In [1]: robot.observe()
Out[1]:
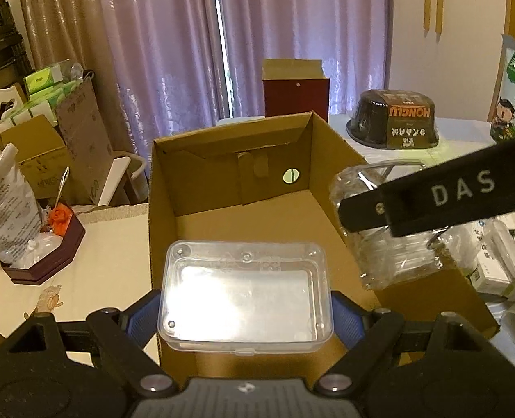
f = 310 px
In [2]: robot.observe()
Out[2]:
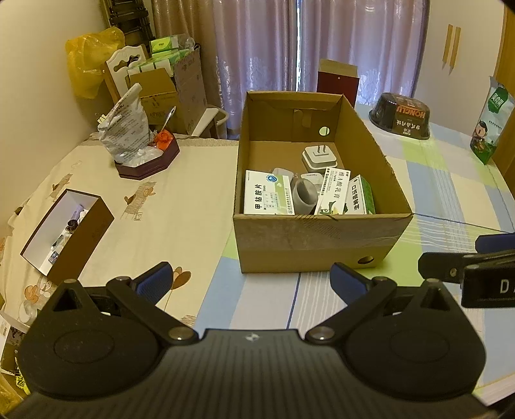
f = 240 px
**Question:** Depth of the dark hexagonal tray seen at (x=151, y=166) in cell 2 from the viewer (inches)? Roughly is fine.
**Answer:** 36 inches.

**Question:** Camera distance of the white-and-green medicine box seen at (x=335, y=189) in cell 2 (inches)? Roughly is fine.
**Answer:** 13 inches.

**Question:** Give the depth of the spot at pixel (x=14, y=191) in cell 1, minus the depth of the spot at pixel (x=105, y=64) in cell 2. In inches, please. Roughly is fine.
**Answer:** -8 inches.

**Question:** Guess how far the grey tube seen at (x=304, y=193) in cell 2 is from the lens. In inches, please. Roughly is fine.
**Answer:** 14 inches.

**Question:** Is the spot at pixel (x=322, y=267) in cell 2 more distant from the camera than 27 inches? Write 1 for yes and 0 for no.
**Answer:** 0

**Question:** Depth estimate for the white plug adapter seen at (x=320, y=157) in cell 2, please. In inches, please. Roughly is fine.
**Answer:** 18 inches.

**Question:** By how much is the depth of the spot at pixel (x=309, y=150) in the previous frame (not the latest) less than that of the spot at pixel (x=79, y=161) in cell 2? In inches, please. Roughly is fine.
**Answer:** 25 inches.

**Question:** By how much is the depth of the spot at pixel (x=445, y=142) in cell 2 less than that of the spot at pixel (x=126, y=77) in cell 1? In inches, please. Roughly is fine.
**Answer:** 32 inches.

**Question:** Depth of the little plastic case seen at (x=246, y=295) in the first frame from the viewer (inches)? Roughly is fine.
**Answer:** 5 inches.

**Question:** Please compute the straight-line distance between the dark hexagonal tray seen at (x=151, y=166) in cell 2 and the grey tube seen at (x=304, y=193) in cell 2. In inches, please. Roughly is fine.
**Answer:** 30 inches.

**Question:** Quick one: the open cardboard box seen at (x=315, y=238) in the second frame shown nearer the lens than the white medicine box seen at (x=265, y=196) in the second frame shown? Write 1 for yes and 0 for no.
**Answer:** 1

